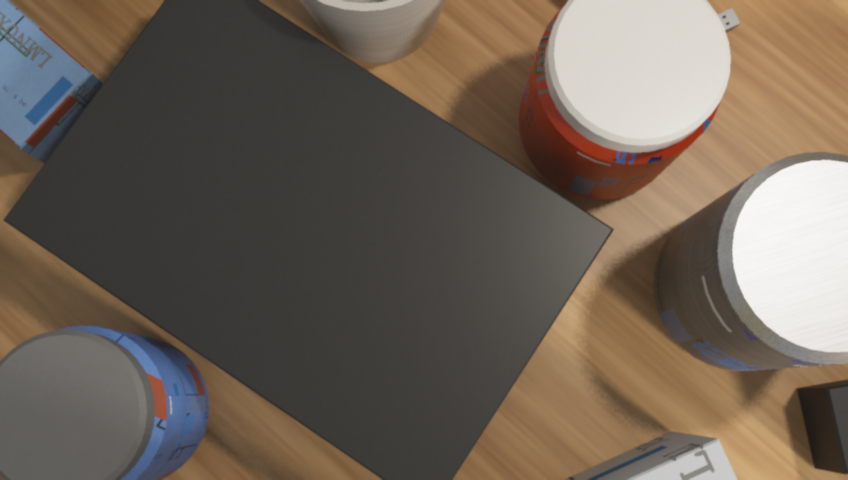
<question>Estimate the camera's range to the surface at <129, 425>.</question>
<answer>35.3 cm</answer>
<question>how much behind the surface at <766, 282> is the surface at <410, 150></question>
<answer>5.3 cm</answer>
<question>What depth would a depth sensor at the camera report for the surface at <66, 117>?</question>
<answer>44.3 cm</answer>
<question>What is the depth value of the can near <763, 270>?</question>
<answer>34.8 cm</answer>
